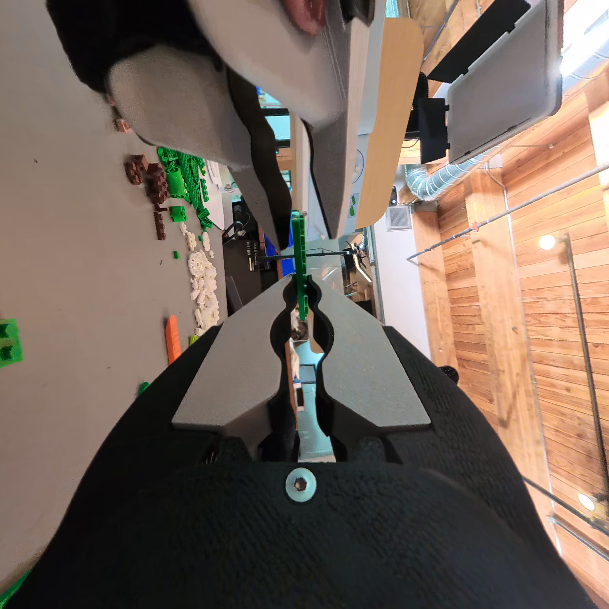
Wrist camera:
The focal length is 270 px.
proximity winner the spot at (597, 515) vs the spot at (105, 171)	The spot at (105, 171).
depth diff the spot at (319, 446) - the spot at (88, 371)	392.6 cm.
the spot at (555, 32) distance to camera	48.4 cm.
